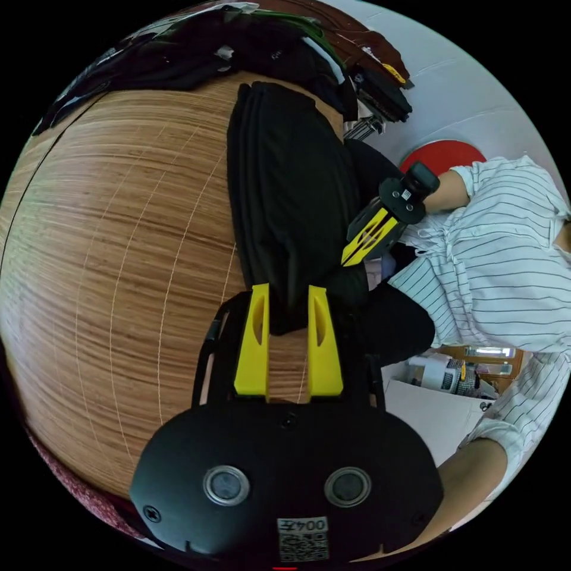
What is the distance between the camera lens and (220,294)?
0.21 meters

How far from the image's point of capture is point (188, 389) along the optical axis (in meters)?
0.18

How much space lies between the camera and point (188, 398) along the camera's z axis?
0.17m
